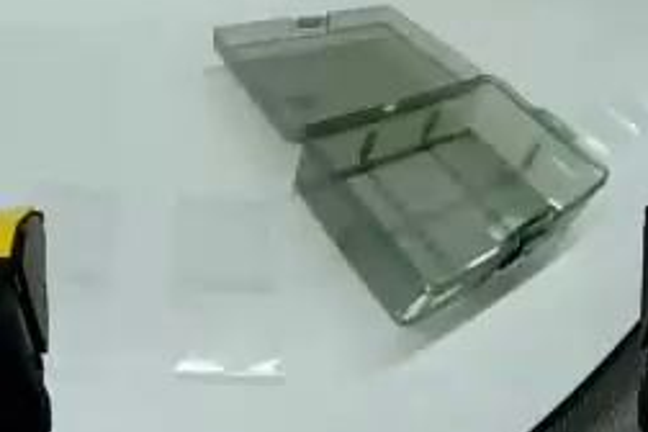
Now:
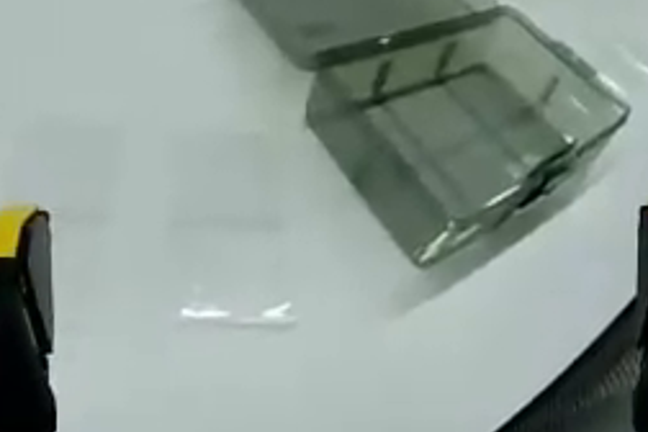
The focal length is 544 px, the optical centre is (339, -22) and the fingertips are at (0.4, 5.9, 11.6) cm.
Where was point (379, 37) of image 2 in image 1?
[365, 108]
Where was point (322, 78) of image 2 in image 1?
[309, 149]
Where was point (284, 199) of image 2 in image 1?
[273, 262]
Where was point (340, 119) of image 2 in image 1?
[326, 188]
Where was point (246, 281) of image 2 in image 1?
[237, 337]
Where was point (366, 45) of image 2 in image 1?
[353, 116]
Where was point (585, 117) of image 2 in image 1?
[566, 178]
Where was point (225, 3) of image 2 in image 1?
[218, 75]
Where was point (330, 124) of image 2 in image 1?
[317, 192]
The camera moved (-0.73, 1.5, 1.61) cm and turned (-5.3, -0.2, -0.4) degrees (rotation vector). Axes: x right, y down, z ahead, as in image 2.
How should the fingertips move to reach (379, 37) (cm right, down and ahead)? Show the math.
Same point in image 1: (365, 108)
Lens distortion: too large to triangulate
Depth by eye ≈ 30.1 cm
Right of the camera = (x − centre x) × depth / focal length = (379 − 339) × 30.1 / 544 = 2.2 cm
Down from the camera = (y − centre y) × depth / focal length = (37 − (-22)) × 30.1 / 544 = 3.3 cm
From the fingertips = (right, down, depth) − fingertips = (2.2, 3.3, 30.1) − (0.4, 5.9, 11.6) = (1.8, -2.6, 18.5) cm
Between the fingers? no
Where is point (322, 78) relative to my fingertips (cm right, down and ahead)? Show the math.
Same point in image 1: (309, 149)
Lens distortion: too large to triangulate
Depth by eye ≈ 26.3 cm
Right of the camera = (x − centre x) × depth / focal length = (322 − 339) × 26.3 / 544 = -0.8 cm
Down from the camera = (y − centre y) × depth / focal length = (78 − (-22)) × 26.3 / 544 = 4.8 cm
From the fingertips = (right, down, depth) − fingertips = (-0.8, 4.8, 26.3) − (0.4, 5.9, 11.6) = (-1.2, -1.1, 14.7) cm
Between the fingers? no
